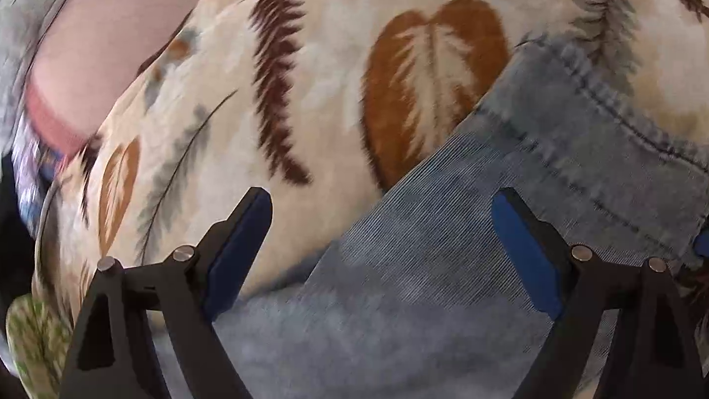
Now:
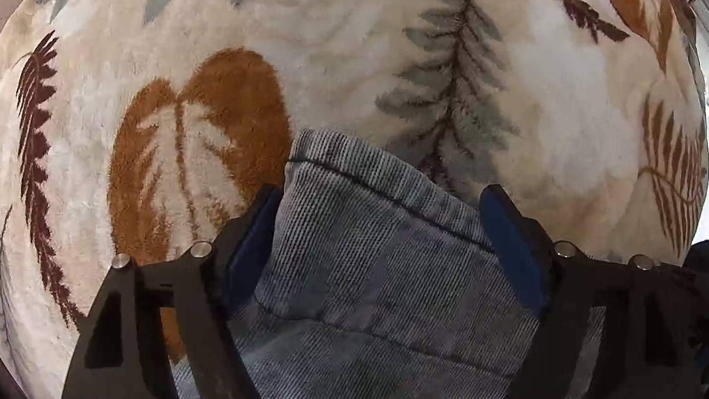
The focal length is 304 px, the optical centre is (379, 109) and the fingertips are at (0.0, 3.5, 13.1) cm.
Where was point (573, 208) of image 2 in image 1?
[678, 122]
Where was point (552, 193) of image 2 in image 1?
[663, 108]
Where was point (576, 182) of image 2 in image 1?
[681, 105]
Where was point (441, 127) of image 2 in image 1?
[596, 54]
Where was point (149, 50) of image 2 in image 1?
out of view
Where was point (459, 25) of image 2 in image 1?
[606, 0]
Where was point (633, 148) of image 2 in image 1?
out of view
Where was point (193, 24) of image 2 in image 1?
out of view
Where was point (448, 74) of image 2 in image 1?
[600, 26]
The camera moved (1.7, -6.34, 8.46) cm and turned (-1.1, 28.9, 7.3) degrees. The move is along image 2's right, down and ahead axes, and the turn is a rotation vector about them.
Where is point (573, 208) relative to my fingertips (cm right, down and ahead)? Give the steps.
Match in image 1: (678, 122)
Lens distortion: too large to triangulate
Depth by eye ≈ 12.1 cm
Right of the camera ≈ 9.5 cm
Down from the camera ≈ 4.9 cm
From the fingertips = (right, down, depth) - fingertips = (9.5, 4.9, 12.1) - (0.0, 3.5, 13.1) = (9.5, 1.4, -1.0) cm
Between the fingers? no
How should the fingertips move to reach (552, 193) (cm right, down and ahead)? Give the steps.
Match in image 1: (663, 108)
Lens distortion: too large to triangulate
Depth by eye ≈ 12.5 cm
Right of the camera ≈ 8.3 cm
Down from the camera ≈ 4.1 cm
From the fingertips = (right, down, depth) - fingertips = (8.3, 4.1, 12.5) - (0.0, 3.5, 13.1) = (8.3, 0.6, -0.6) cm
Between the fingers? no
